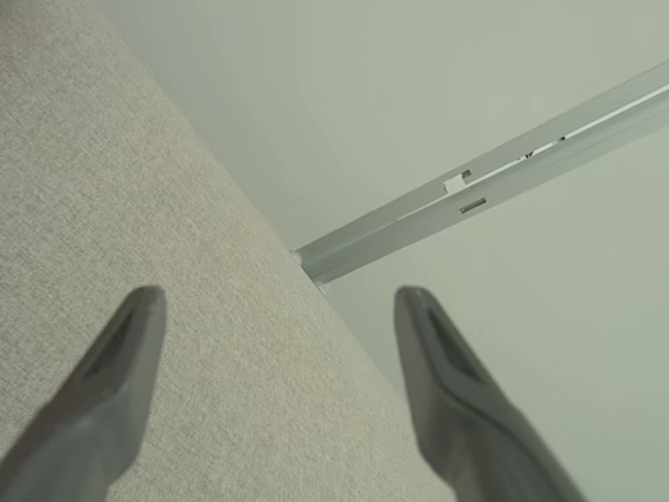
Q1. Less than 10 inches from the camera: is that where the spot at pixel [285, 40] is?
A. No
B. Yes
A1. A.

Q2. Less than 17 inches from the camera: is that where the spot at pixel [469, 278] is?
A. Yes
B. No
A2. B.

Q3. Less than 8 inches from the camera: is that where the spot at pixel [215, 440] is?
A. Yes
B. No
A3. B.

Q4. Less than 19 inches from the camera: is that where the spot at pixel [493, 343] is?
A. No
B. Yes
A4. A.

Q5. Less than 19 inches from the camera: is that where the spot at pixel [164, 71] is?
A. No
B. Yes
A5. A.

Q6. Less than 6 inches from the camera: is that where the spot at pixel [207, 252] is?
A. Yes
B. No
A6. B.

